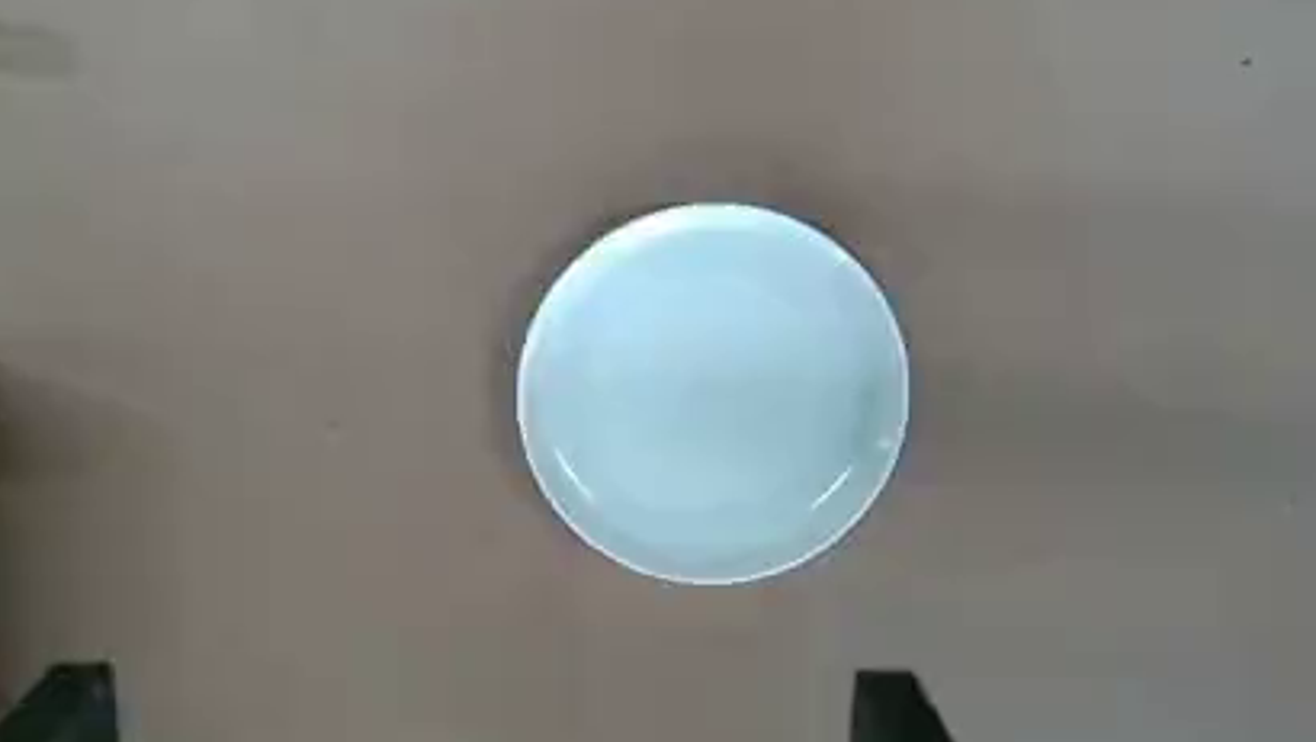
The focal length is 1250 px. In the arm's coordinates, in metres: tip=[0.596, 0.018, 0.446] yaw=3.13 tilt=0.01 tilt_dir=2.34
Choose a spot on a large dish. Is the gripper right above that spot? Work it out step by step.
Large dish: pixel (710, 396)
Where the gripper would land: (548, 265)
Gap right in the picture ≈ 0.077 m
Gap up in the picture ≈ -0.063 m
Picture right, in the arm's axes = (cos(yaw), sin(yaw)) = (cos(3.13), sin(3.13)) = (-1.000, 0.012)
Picture up, in the arm's axes = (-sin(yaw), cos(yaw)) = (-0.012, -1.000)
Move = gap right × picture right + gap up × picture up = 0.077 × (-1.000, 0.012) + (-0.063) × (-0.012, -1.000) = (-0.076, 0.064) m
New position = tip + move = (0.596, 0.018) + (-0.076, 0.064) = (0.520, 0.082) m
Distance to move = √((-0.076)² + 0.064²) = 0.099 m
Lined up (within 0.02 m)? 0.099 ≥ 0.02, so no
